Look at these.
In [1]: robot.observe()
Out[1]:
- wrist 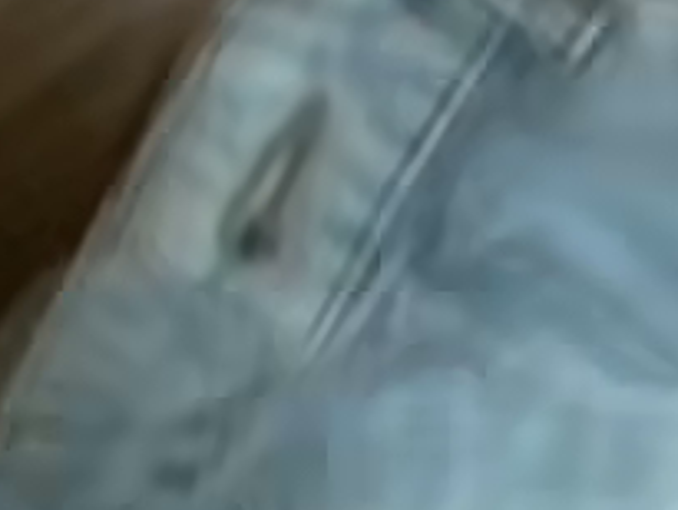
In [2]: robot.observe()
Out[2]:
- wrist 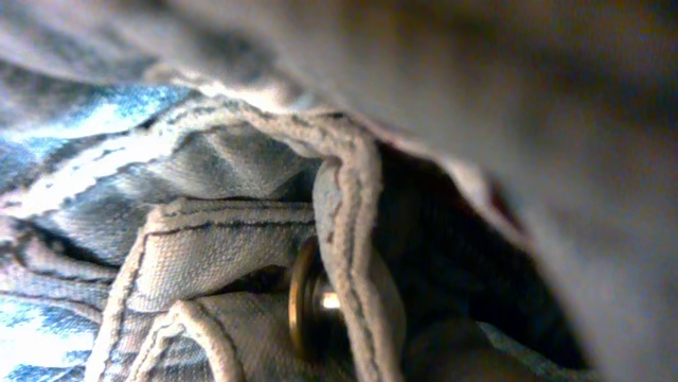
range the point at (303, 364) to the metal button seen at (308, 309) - 13 millimeters
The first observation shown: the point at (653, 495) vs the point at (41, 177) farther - the point at (653, 495)
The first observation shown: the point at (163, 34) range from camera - 262 millimeters
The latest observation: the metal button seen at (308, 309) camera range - 73 millimeters
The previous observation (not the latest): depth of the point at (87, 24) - 260 millimeters
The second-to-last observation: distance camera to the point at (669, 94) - 234 millimeters
